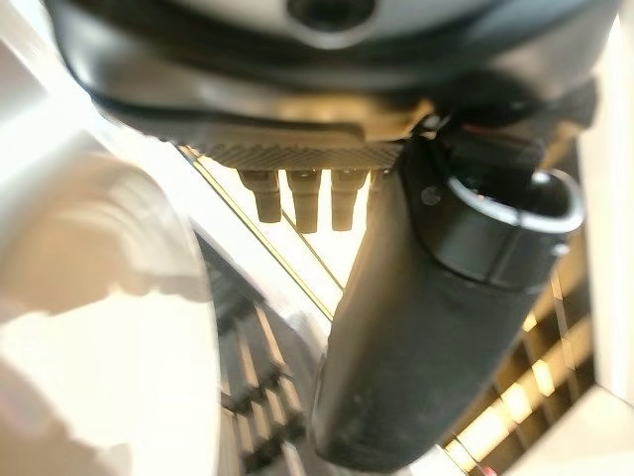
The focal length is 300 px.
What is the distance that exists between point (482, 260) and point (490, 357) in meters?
0.025

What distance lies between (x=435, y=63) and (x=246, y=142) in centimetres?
3.7

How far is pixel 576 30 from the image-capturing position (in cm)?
4.1

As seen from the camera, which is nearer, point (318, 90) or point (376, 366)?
point (318, 90)

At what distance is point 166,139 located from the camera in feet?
0.205

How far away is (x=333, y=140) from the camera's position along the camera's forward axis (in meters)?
0.061

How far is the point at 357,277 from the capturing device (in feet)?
0.227

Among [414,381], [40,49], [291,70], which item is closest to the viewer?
[291,70]

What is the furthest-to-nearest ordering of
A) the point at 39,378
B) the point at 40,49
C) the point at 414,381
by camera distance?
the point at 40,49 → the point at 39,378 → the point at 414,381

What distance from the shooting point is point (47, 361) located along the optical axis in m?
0.137

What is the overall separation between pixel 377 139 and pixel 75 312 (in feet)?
0.565

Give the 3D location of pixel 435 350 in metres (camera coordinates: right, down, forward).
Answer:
(0.022, 0.021, 0.062)

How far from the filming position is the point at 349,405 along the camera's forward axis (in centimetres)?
7.8

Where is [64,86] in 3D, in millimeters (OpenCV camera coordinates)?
(-256, -157, 291)

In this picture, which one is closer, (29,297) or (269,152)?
(269,152)

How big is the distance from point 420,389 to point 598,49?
6.9 cm

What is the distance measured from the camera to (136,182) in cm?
17.3

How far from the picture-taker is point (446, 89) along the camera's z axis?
47 millimetres

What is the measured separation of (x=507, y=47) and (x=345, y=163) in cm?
3.7

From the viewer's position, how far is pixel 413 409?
7.2 cm

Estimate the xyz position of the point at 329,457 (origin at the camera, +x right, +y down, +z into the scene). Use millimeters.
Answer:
(0, 64, 93)

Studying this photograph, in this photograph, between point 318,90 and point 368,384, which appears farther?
point 368,384

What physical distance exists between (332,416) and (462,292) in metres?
0.055
